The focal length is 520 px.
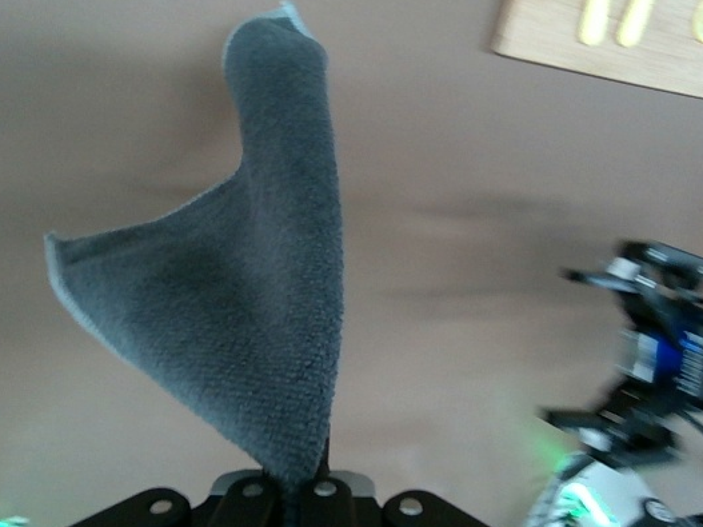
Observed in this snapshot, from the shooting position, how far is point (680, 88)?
0.580 m

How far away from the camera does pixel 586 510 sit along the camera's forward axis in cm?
94.6

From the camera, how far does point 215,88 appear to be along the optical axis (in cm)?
42.8

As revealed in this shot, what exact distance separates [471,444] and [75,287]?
0.750 meters

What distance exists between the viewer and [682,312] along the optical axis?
1.257ft

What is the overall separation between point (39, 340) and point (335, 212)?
0.448 meters

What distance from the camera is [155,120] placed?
425mm

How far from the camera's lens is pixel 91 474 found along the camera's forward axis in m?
0.595

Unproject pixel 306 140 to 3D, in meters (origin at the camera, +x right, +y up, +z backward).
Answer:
(-0.017, 0.045, -0.187)

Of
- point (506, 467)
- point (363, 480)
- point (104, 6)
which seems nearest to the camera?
point (363, 480)

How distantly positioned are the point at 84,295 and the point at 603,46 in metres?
0.528

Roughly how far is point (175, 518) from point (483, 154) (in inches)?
20.03

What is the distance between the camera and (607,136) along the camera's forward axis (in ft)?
1.957

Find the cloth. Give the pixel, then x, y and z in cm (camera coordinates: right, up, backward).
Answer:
[251,308], at (-2.9, -1.3, -15.0)

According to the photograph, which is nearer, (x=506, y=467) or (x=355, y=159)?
(x=355, y=159)

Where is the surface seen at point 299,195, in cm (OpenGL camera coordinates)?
(-1.7, 2.3, -17.0)

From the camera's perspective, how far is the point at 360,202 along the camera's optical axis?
53.2 centimetres

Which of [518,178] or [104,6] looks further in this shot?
[518,178]
